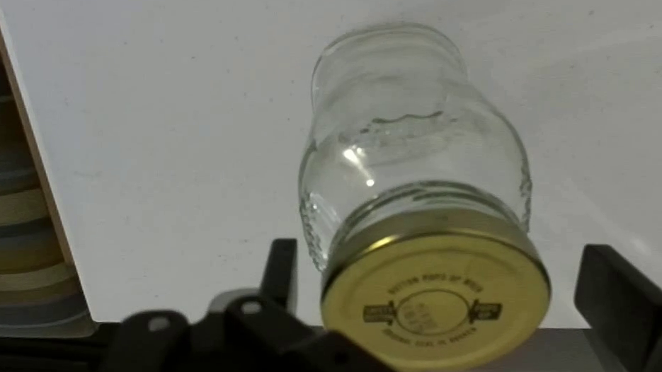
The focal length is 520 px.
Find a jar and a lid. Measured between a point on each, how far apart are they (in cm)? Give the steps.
Jar: at (417, 183), depth ≈ 18.1 cm
Lid: at (435, 298), depth ≈ 16.7 cm
Gap in the image plane ≈ 3.8 cm
Depth gap = 18.1 - 16.7 = 1.4 cm
Straight-line distance = sqrt(gap in the image plane^2 + depth gap^2) = sqrt(3.8^2 + 1.4^2) = 4.0 cm
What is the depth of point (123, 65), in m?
0.289
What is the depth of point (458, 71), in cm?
27.9
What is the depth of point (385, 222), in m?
0.170
